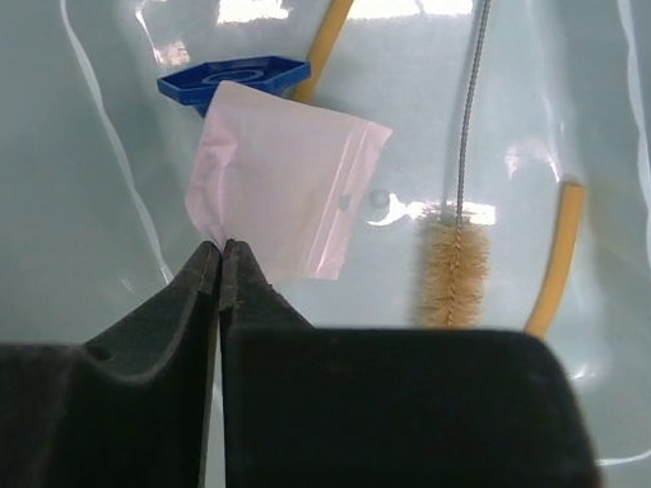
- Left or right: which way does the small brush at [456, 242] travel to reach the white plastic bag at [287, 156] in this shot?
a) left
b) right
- a
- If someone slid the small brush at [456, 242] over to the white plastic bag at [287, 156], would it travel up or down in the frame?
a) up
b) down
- a
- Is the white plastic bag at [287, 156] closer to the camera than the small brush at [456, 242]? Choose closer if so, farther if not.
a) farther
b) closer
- b
